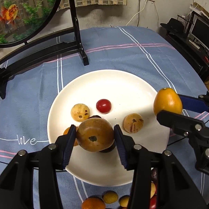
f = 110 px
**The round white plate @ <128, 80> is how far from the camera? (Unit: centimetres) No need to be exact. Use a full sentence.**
Relative to the camera, the round white plate @ <128, 80> sits at a depth of 25cm.

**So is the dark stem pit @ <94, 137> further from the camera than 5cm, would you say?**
yes

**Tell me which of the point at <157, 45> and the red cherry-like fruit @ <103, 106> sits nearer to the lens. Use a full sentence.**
When the point at <157, 45> and the red cherry-like fruit @ <103, 106> are compared by distance to the camera, the closer is the red cherry-like fruit @ <103, 106>.

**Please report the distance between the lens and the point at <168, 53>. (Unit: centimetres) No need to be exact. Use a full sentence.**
The z-distance from the camera to the point at <168, 53> is 34cm.

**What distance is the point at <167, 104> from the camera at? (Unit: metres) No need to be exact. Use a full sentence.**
The distance between the lens and the point at <167, 104> is 0.10m.

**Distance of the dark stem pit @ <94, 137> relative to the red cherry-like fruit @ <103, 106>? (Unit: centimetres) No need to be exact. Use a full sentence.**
The Euclidean distance from the red cherry-like fruit @ <103, 106> to the dark stem pit @ <94, 137> measures 11cm.

